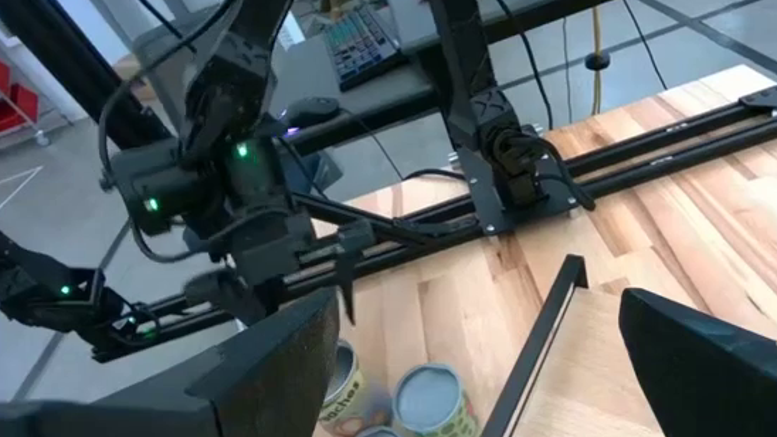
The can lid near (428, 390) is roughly 6.3 centimeters across.
